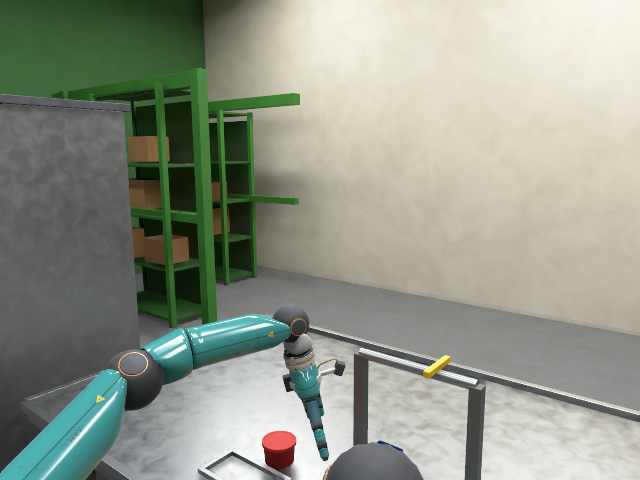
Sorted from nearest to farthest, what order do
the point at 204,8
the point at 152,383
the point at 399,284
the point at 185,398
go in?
the point at 152,383 < the point at 185,398 < the point at 399,284 < the point at 204,8

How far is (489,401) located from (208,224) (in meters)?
3.256

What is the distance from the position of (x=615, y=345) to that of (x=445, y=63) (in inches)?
127.11

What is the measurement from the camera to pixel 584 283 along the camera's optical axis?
4.829 meters

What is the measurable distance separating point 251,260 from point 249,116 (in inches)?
75.03

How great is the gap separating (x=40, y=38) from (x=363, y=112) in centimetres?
386.9

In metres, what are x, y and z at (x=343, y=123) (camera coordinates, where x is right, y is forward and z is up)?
(0.294, 6.289, 1.460)

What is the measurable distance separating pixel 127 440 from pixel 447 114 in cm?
484.5

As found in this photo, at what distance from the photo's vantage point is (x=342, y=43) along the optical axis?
6137 millimetres

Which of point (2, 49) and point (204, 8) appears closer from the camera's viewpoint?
point (2, 49)

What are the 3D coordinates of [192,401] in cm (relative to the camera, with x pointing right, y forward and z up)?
(-42.4, 166.9, -53.7)

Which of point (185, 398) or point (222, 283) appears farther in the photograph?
point (222, 283)

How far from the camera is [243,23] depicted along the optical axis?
7102mm

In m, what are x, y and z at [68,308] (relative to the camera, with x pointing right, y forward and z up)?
(-1.010, 2.016, -0.275)

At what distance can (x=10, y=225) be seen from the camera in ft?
5.968

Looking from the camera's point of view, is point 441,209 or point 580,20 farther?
point 441,209

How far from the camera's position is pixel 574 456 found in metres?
1.354

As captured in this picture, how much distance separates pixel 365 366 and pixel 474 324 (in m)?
3.892

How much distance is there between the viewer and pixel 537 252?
16.595 ft

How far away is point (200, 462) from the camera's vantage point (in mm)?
1338

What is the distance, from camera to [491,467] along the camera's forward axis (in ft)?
4.294

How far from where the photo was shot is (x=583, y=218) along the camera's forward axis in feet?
15.605

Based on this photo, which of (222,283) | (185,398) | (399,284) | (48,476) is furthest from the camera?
(222,283)
